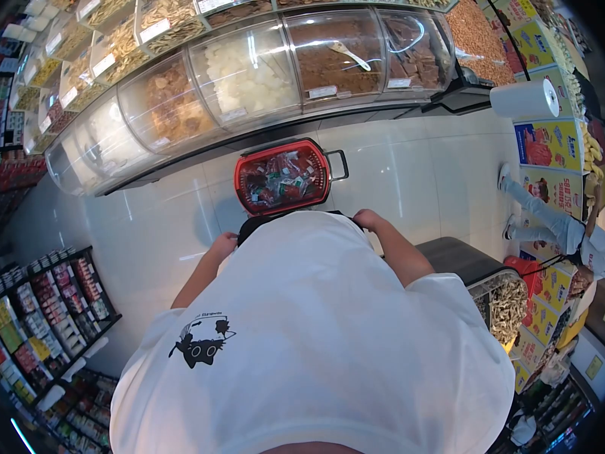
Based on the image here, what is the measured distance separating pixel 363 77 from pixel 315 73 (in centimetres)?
18.1

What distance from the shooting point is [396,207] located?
1.50 metres

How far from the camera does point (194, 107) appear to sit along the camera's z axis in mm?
760

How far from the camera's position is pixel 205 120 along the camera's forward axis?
793 millimetres

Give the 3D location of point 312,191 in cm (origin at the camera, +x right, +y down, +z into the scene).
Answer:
(5.0, -18.2, 117.7)

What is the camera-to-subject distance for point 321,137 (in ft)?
4.55

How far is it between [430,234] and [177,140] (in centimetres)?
168.8

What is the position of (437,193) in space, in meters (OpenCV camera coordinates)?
(0.979, -0.240, 1.471)

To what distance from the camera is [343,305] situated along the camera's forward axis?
0.712 ft

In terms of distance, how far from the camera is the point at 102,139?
2.235 ft

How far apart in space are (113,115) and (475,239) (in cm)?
246.5

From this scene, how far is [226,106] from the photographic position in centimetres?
75.3

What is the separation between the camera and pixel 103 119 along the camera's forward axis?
2.097ft

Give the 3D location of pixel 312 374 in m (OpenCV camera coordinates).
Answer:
(0.010, 0.113, 0.154)

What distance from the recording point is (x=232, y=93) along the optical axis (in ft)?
2.40

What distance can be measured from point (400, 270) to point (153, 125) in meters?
0.99

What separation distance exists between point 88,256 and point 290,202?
6.726 ft

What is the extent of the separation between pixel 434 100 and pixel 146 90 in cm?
123.6
